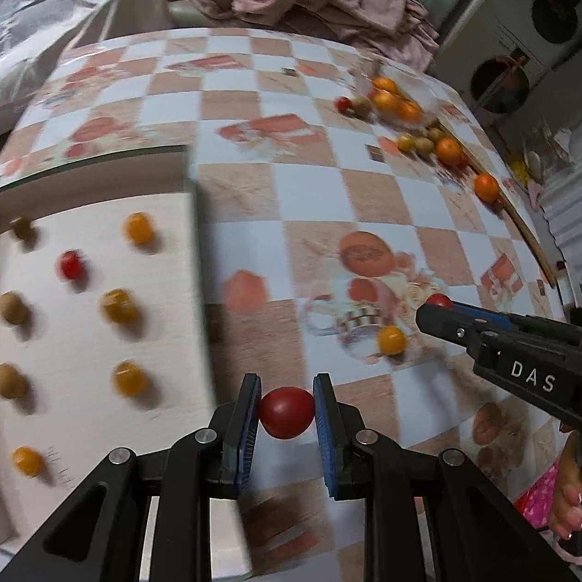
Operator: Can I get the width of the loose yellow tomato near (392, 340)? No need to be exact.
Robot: Around 2 centimeters
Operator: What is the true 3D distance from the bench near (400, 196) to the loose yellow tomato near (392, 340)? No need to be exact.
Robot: Around 16 centimeters
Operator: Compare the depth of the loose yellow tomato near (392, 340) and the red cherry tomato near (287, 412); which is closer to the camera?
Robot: The red cherry tomato
